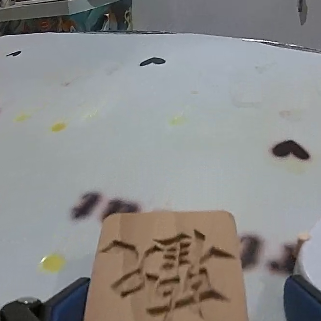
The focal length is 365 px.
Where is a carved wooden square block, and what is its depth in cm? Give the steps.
Pixel: (168, 284)
Edge pixels: (88, 290), (244, 290)
Size in the image = 244 - 88 = 156 px
Real size: about 6.3 cm
Depth = focal length * real size / size in the image = 365 * 6.3 / 156 = 14.7 cm
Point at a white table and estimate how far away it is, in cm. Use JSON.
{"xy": [185, 108], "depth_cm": 30.5}
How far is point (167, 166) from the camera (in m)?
0.238
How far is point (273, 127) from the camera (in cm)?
27.5
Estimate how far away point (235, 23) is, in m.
0.984
